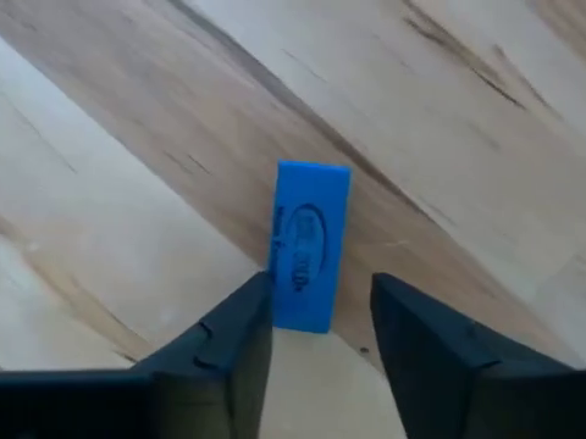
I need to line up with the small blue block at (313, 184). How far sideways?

0.5 cm left

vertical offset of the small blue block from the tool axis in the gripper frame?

2.8 cm up

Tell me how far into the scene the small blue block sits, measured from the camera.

about 10.4 cm

